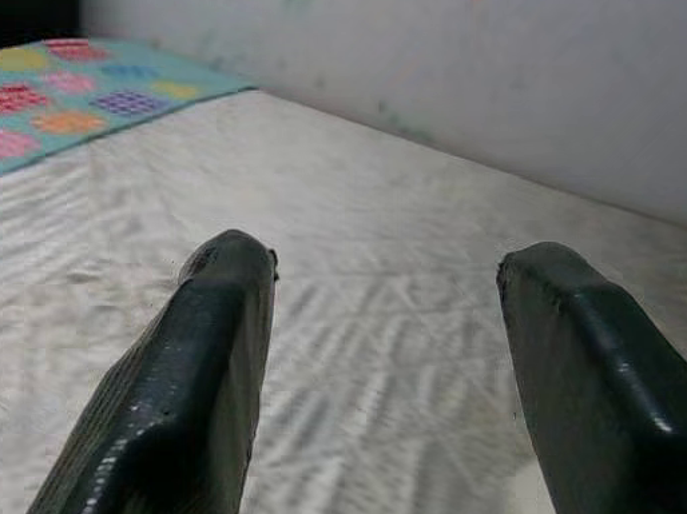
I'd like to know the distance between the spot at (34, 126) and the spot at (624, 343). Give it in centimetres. It comes to 112.9 cm.
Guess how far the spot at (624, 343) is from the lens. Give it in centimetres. Close to 6.6 cm.
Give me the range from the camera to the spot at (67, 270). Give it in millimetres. Roughly 678 mm.
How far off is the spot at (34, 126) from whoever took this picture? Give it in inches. About 38.9 in from the camera.
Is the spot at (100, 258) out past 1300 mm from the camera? No.
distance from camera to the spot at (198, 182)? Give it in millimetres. 943 mm, roughly.
